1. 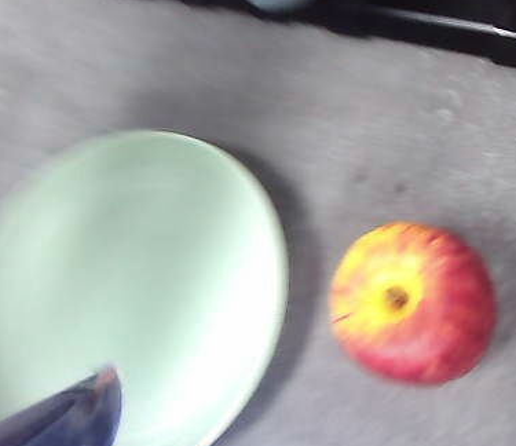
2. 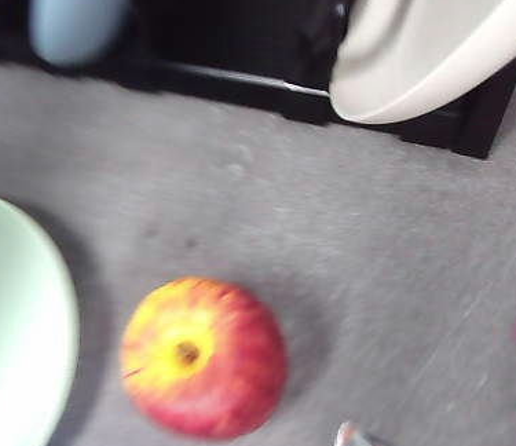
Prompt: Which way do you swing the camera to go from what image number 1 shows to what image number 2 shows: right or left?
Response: Right

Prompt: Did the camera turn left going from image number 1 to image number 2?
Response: No

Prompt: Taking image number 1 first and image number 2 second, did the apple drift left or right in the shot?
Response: Left

